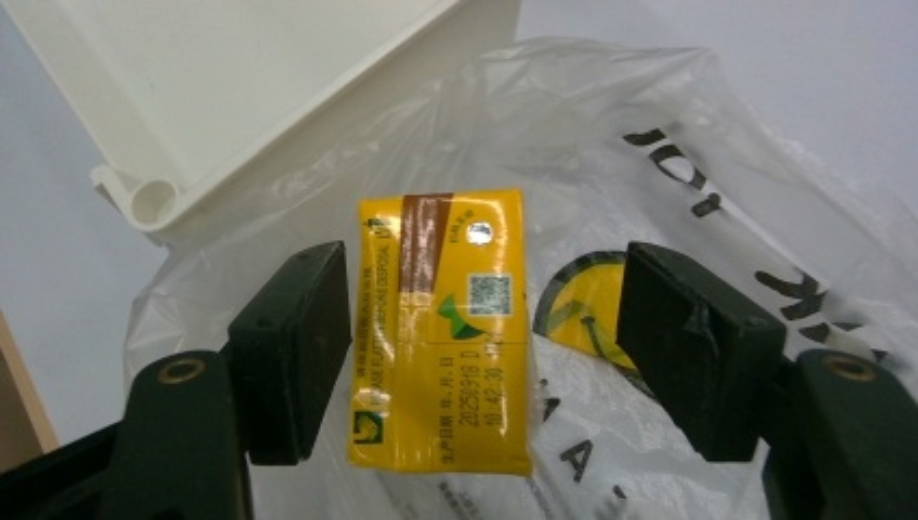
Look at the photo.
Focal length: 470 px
Tell me how wide the small yellow foil-wrapped carton at column 440, row 408 is. In mm, please.
=> Maybe 37 millimetres.
How long is the small yellow foil-wrapped carton at column 440, row 408? In mm, please.
=> 62 millimetres.
How far back from the lens is the small yellow foil-wrapped carton at column 440, row 408? In mm, please.
=> It's about 100 millimetres away.
